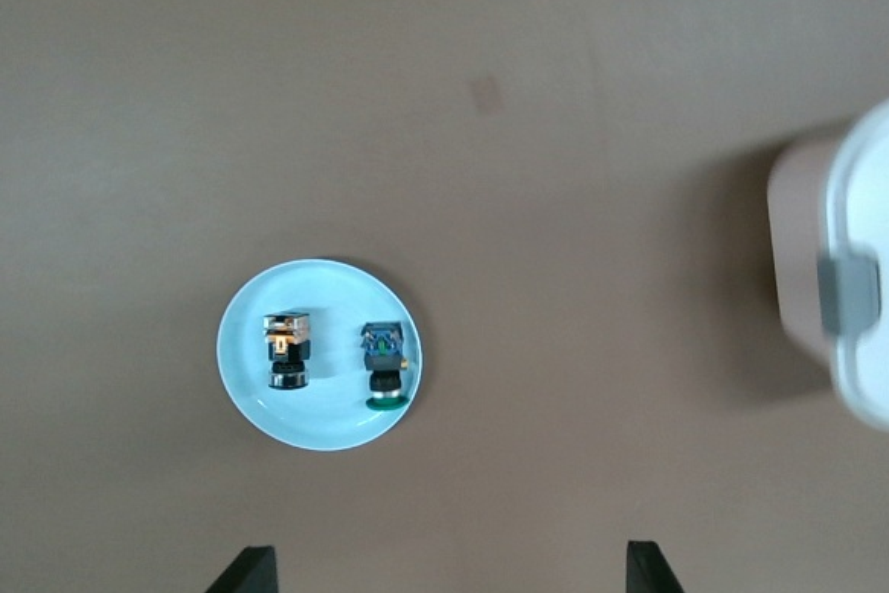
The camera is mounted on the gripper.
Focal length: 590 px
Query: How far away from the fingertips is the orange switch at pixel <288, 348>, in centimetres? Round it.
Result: 39
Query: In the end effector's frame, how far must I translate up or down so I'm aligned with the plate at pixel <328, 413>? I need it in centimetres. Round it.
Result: 5 down
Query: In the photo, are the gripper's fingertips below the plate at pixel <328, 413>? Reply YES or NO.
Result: YES
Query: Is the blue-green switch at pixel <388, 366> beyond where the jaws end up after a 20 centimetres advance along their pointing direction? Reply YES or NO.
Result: YES
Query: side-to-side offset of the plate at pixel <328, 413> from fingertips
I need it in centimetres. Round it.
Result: 15 to the left
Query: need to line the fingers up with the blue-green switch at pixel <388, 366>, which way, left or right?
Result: left
